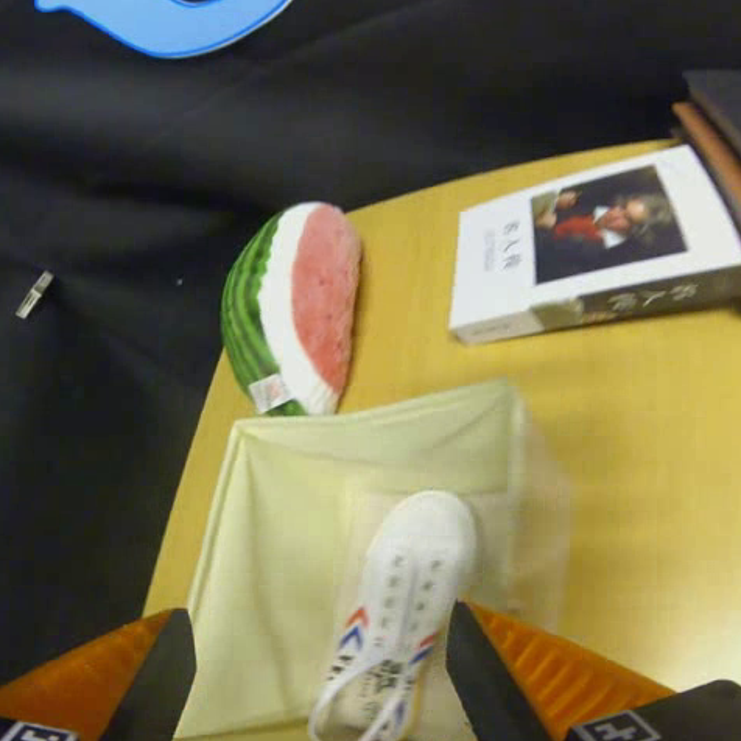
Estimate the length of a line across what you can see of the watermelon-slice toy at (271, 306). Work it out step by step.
Real size ≈ 13.8 cm
Edge pixels: (223, 302), (353, 315)
Apparent size = √((353 - 223)² + (315 - 302)²) = 131 px
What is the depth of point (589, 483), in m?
0.350
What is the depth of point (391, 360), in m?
0.538
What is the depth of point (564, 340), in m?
0.416
